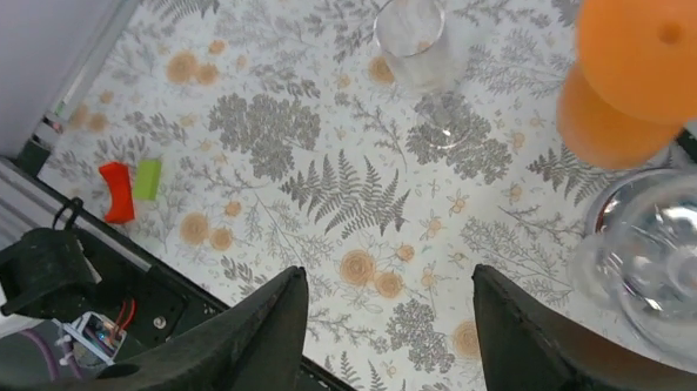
Query: Find: distance between gripper tips and the orange bowl @ column 678, row 21. Answer in centimetres.
Result: 16
